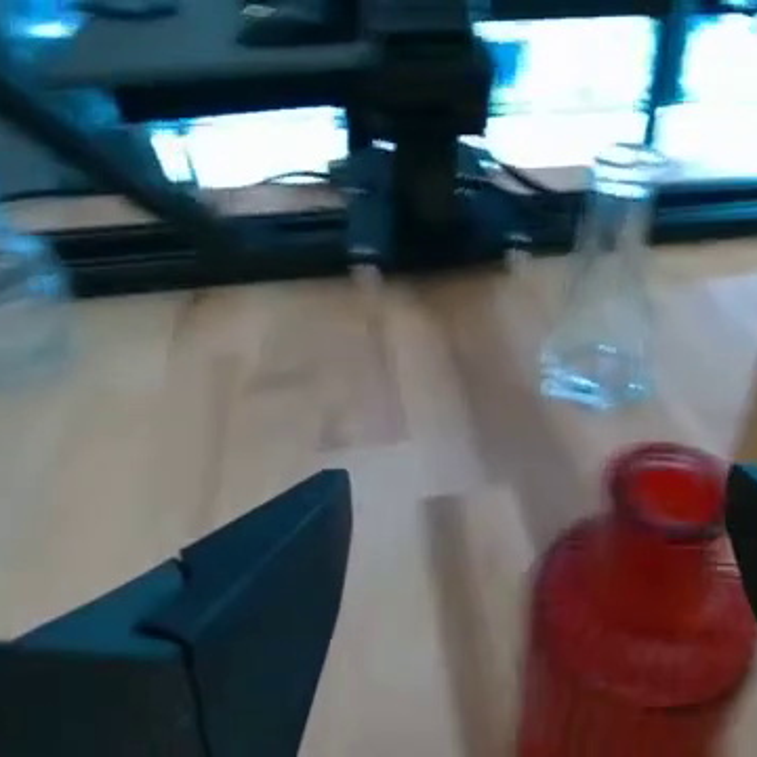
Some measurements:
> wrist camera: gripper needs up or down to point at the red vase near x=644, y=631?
Down
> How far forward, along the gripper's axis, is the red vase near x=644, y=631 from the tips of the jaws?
2.9 cm
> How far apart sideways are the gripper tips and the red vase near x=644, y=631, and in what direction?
Right 2.7 cm
